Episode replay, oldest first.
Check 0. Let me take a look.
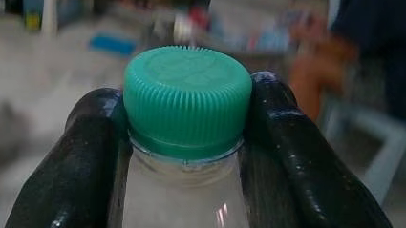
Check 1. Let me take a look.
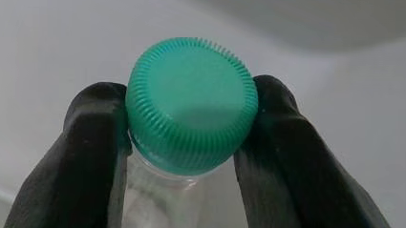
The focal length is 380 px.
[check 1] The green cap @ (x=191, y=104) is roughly 0.028 m across.
